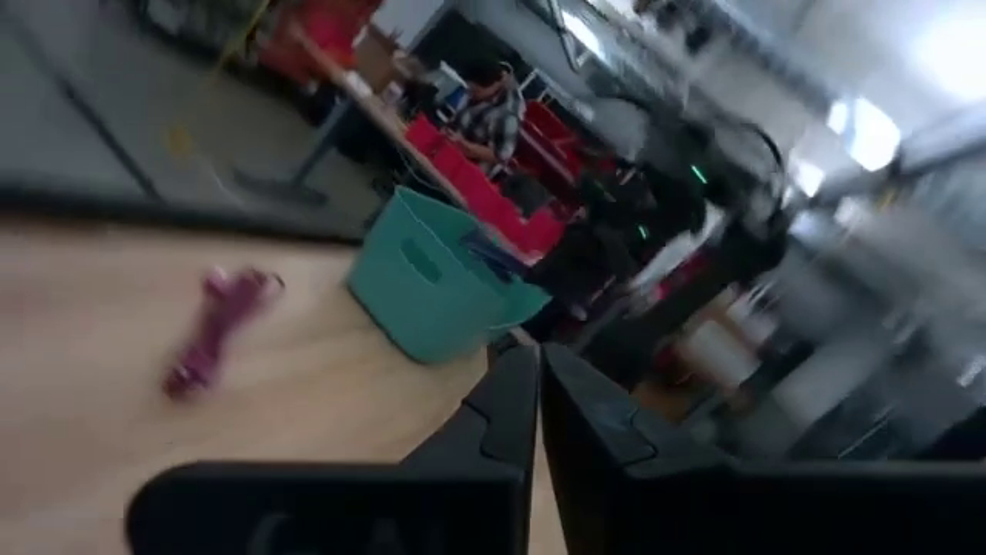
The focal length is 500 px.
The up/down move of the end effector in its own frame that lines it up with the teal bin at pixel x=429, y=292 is 131 millimetres down.
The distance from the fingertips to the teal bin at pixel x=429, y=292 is 417 millimetres.
